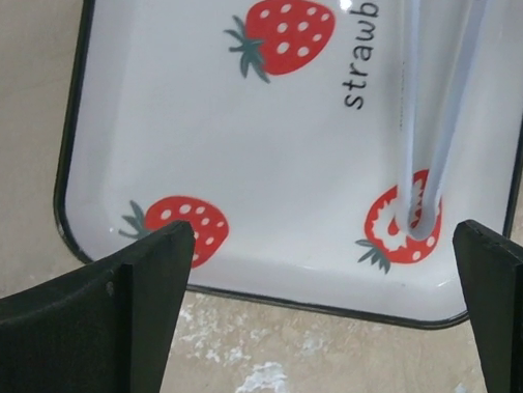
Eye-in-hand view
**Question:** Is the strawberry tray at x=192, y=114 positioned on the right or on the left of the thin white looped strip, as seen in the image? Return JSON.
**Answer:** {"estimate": "left"}

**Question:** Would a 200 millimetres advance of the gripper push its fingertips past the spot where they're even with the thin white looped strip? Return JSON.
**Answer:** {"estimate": true}

